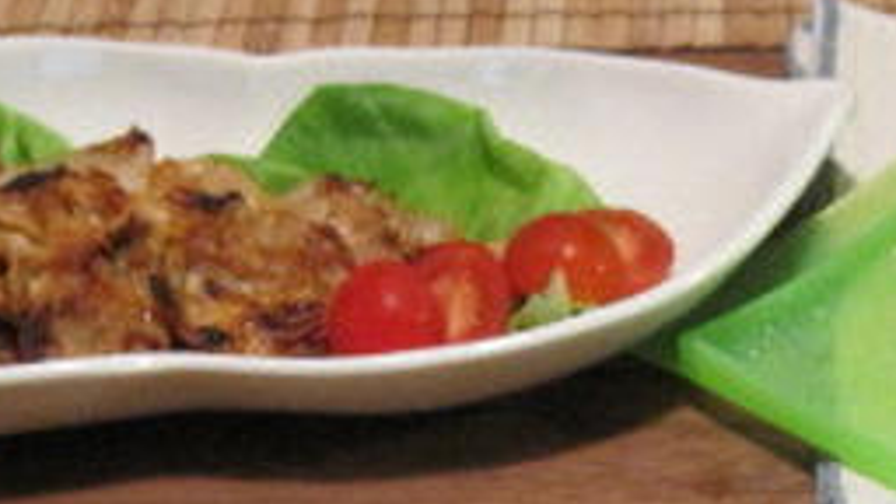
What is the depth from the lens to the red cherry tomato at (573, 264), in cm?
64.0
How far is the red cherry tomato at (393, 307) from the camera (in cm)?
62.0
